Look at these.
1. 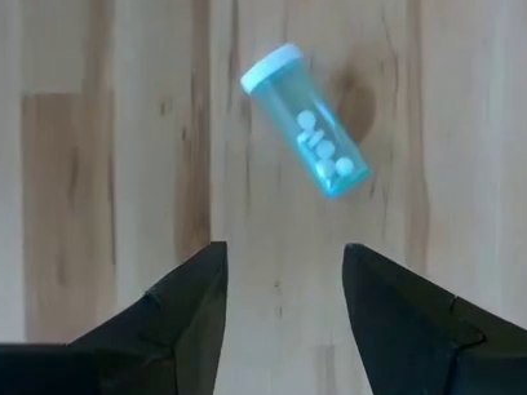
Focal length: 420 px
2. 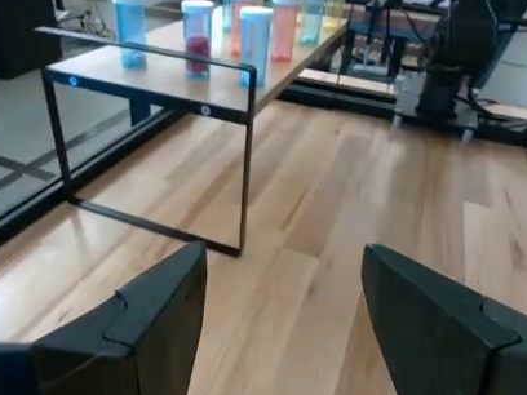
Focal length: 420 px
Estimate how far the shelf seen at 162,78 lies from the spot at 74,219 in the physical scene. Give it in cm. The direct distance between the spot at 74,219 and the shelf seen at 162,78 works out to 17.2 cm.
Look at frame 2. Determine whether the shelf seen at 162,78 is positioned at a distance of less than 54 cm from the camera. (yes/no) Yes
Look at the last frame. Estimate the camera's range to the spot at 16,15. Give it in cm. The camera's distance to the spot at 16,15 comes out to 288.4 cm.
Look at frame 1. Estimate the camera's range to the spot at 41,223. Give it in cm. The distance from the camera to the spot at 41,223 is 18.9 cm.
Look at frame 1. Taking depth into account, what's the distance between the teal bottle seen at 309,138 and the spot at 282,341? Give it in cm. Measured in 3D, the distance from the teal bottle seen at 309,138 to the spot at 282,341 is 9.2 cm.
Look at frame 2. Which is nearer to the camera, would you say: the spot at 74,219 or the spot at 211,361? The nearer to the camera, of the spot at 74,219 and the spot at 211,361, is the spot at 211,361.
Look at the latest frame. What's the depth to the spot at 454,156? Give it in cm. The z-distance from the camera to the spot at 454,156 is 59.4 cm.
